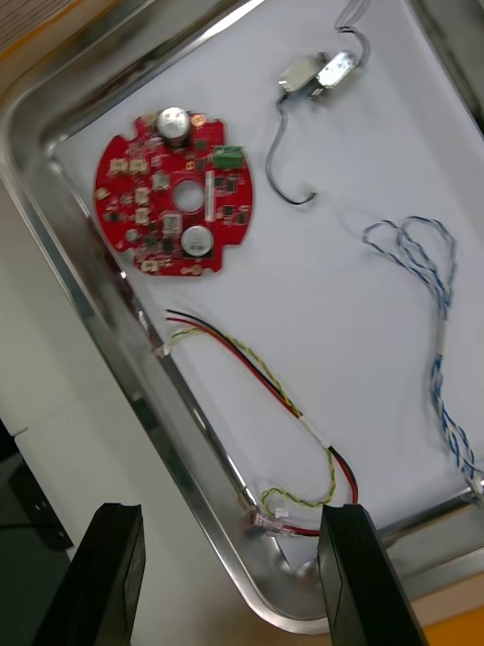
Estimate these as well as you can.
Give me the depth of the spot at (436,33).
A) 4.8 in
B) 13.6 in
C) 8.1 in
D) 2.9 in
C)
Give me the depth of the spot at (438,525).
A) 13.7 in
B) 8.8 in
B)
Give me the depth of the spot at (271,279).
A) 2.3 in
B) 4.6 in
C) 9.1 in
C)
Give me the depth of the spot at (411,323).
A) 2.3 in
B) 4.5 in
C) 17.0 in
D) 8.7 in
D)
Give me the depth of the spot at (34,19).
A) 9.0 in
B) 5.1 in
A)
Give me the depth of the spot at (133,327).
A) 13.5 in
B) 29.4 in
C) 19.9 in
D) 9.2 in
D)
